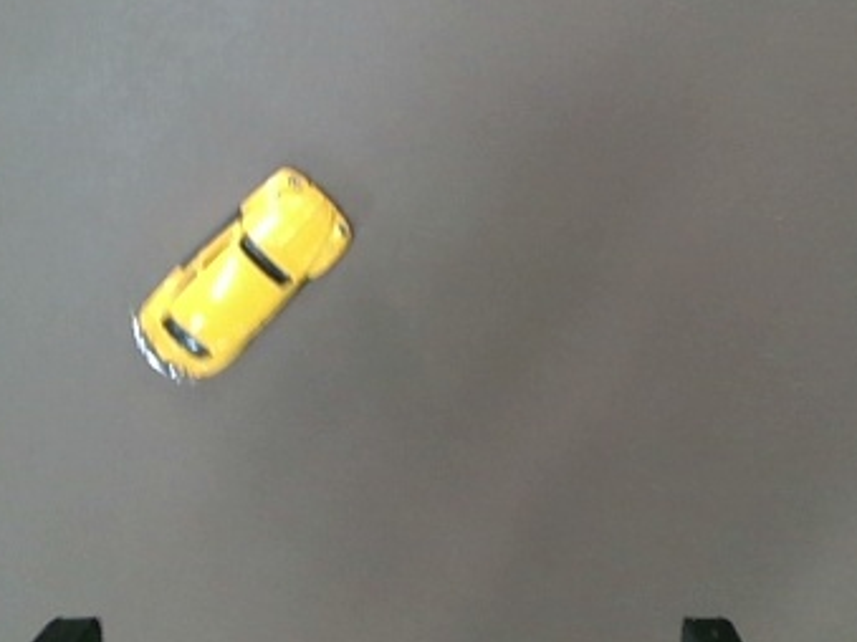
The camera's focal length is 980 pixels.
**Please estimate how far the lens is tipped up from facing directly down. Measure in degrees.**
16°

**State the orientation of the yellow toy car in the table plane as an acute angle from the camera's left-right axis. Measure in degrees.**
43°

